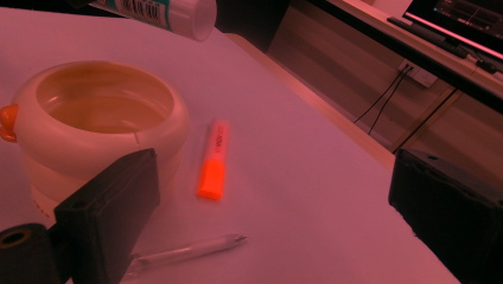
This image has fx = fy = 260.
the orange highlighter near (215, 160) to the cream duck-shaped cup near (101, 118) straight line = 11.2 centimeters
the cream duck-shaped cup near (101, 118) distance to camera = 21.5 centimeters
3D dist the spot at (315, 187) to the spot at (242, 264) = 13.8 centimeters
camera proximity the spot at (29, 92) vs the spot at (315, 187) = The spot at (29, 92)
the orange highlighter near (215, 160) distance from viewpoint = 27.2 centimeters
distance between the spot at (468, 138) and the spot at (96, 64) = 151.6 centimeters
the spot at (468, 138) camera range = 119.8 centimeters
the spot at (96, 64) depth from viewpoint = 18.6 centimeters
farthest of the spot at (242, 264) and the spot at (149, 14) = The spot at (242, 264)
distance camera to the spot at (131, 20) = 48.7 centimeters
